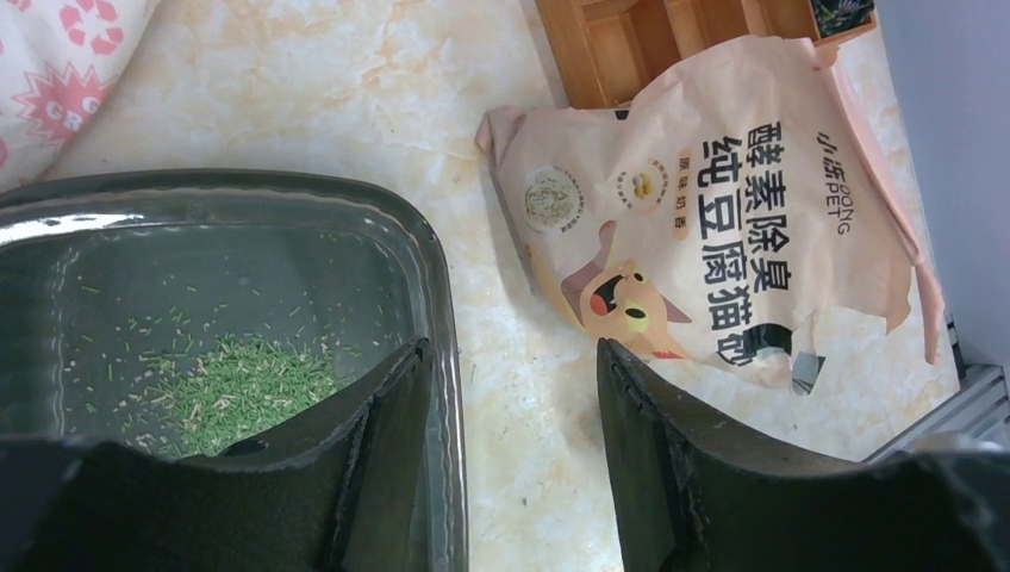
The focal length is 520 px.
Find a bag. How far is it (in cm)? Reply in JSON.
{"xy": [710, 223], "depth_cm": 30.3}
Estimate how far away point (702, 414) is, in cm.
9.2
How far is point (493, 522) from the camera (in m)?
0.42
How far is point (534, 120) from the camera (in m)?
0.39
